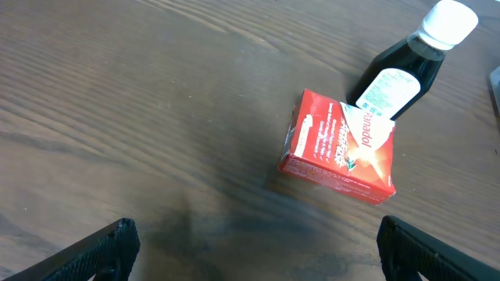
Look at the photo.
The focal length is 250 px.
Estimate the left/right move needed to align the gripper with the dark white-capped bottle at (x=406, y=66). Give it in cm.
Approximately 12.3cm to the right.

does the gripper need to shift left to line up with the red Panadol box at (x=339, y=148)
Return a boolean.
false

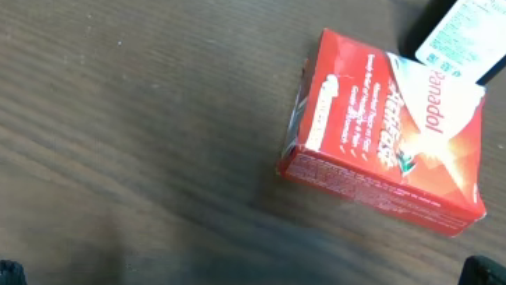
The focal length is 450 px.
Estimate the left/right move needed to align the gripper with the red Panadol box at (x=388, y=136). Give it in cm.
Approximately 6.9cm to the right.

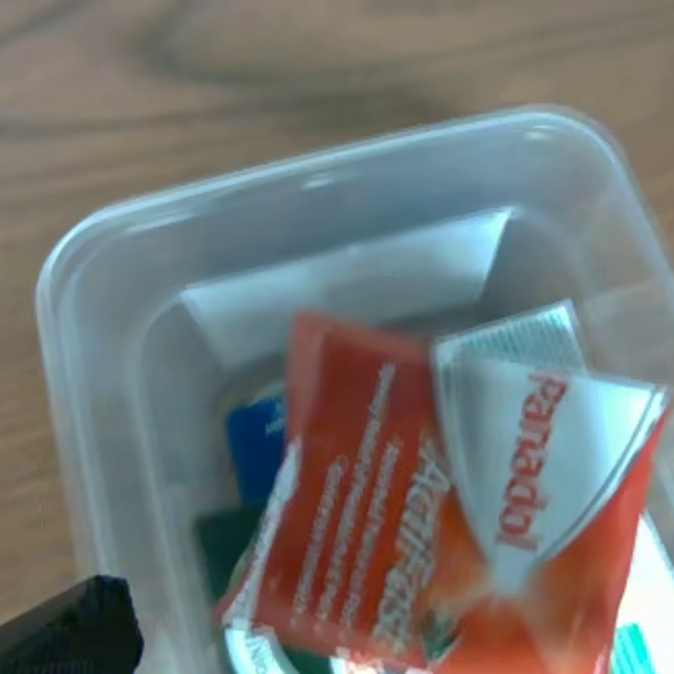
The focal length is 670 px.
Estimate the left/right move needed to align the gripper with the white card at (x=372, y=289). Give it in cm.
Approximately 2.0cm to the left.

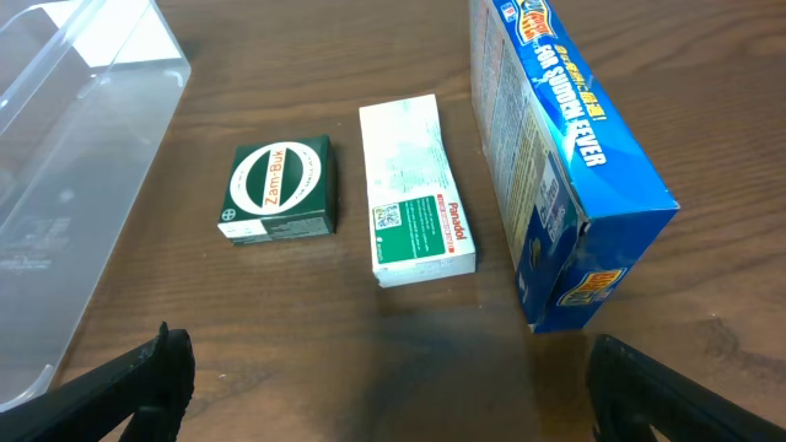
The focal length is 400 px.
Estimate the left/right move needed to align the gripper with the long blue box at (x=559, y=146). Give it in cm.
Approximately 5.3cm to the right.

